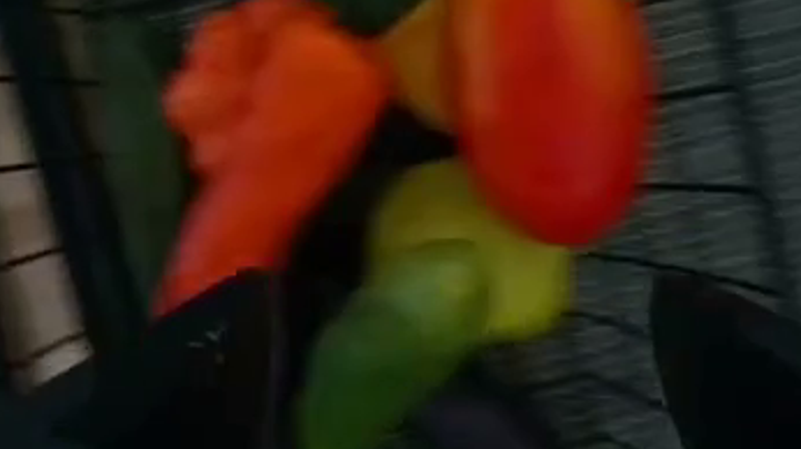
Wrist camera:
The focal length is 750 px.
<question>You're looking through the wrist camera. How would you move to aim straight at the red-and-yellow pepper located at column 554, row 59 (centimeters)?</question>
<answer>2.9 centimetres to the right, 1.7 centimetres up</answer>
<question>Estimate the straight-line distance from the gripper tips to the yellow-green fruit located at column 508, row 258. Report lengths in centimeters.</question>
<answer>about 14.0 centimetres</answer>
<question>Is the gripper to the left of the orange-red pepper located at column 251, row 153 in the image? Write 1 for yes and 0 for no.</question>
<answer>0</answer>
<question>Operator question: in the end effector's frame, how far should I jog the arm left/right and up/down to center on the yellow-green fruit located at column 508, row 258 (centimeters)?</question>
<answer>2.2 centimetres to the right, 5.3 centimetres down</answer>
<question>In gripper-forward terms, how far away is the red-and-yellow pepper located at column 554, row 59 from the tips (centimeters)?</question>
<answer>about 10.4 centimetres</answer>
